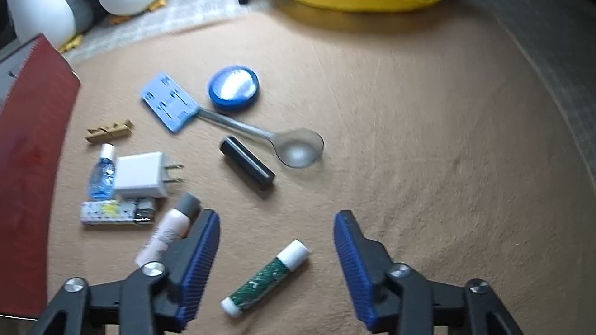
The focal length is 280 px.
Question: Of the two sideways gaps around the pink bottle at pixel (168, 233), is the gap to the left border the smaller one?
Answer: Yes.

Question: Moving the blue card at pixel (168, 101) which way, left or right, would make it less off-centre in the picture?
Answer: Right.

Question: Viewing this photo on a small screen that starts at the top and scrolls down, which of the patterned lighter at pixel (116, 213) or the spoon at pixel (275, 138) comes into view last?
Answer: The patterned lighter.

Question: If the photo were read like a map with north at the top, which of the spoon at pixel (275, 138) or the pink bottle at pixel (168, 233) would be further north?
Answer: The spoon.

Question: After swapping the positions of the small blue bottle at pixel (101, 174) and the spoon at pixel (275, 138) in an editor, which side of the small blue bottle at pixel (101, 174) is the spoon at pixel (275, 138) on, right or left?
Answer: Left.

